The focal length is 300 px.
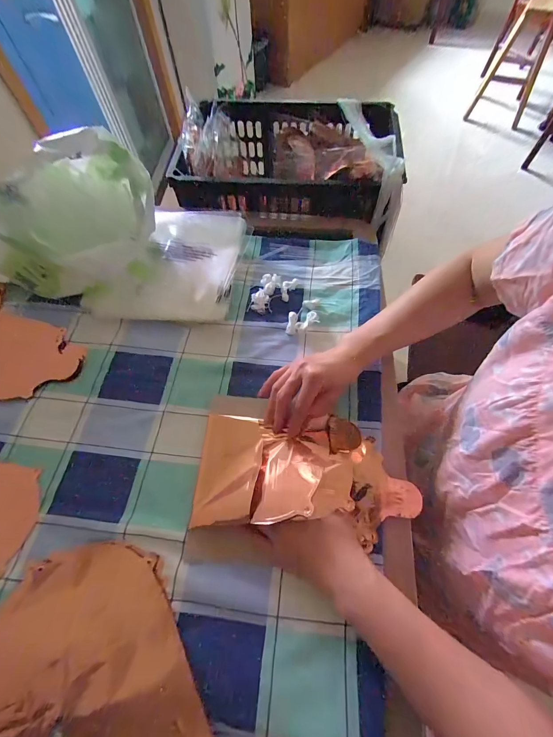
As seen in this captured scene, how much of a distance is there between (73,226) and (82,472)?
0.361m

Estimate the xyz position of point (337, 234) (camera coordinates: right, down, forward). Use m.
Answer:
(0.126, -0.276, 0.633)

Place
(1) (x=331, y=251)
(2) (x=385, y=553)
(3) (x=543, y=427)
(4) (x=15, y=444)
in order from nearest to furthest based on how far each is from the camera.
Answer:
(3) (x=543, y=427) → (2) (x=385, y=553) → (4) (x=15, y=444) → (1) (x=331, y=251)

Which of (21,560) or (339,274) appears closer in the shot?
(21,560)

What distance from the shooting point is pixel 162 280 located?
48.3 cm

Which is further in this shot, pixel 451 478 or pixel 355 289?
pixel 355 289

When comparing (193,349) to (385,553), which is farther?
(193,349)

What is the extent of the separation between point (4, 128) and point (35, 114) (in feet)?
0.372

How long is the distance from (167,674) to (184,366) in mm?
330

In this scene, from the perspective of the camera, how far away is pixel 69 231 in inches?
18.56

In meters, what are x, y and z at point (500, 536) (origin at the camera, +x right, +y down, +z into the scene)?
(0.203, 0.152, 0.268)

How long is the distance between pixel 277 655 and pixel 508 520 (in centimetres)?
24.4

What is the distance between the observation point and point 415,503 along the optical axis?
33.3cm

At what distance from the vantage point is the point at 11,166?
3.789ft

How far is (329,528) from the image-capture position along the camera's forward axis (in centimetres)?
32.3

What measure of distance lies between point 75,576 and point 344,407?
0.345 m

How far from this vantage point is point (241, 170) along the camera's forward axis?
0.801m

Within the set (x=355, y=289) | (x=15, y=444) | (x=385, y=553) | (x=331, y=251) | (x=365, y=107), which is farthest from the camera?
(x=365, y=107)

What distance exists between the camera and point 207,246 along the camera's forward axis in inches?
20.31

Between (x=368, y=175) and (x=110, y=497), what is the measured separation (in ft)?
2.154

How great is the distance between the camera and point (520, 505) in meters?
0.251

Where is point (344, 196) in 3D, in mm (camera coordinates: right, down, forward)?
(128, -325, 582)

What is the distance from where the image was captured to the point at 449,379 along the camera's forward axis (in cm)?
51.5
